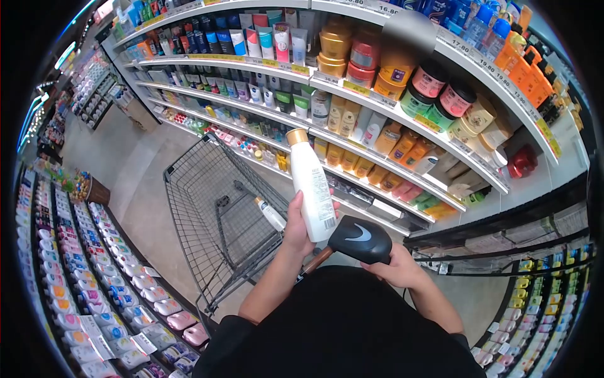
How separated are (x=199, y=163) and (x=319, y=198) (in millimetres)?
904

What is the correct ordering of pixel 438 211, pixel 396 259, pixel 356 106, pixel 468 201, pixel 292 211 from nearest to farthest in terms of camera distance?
pixel 396 259, pixel 292 211, pixel 356 106, pixel 468 201, pixel 438 211

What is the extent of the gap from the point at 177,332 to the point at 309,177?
1.324 meters

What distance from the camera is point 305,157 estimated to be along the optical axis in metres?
0.368

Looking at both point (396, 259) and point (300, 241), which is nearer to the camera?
point (396, 259)

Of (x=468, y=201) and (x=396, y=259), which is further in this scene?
(x=468, y=201)

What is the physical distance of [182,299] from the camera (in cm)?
121.6

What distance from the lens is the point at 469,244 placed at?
26.99 inches

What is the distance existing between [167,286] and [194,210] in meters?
0.969

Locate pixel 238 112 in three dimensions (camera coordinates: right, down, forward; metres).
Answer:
(-0.451, -0.542, 1.089)

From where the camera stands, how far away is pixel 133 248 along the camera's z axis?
4.156 ft

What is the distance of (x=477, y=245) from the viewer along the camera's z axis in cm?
65.6

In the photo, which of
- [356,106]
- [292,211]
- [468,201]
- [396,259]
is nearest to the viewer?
[396,259]

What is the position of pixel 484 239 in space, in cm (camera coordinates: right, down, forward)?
(79.3, 19.1, 58.3)

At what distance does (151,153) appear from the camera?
5.275 ft

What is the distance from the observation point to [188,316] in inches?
40.04

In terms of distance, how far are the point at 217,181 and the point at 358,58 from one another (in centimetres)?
99.8

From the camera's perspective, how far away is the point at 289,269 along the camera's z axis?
0.369 meters

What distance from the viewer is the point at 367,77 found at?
49.0cm

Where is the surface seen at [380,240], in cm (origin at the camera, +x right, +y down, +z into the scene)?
(11.6, 7.0, 29.4)

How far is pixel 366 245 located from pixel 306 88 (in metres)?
0.673

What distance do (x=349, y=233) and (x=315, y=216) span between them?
81 mm
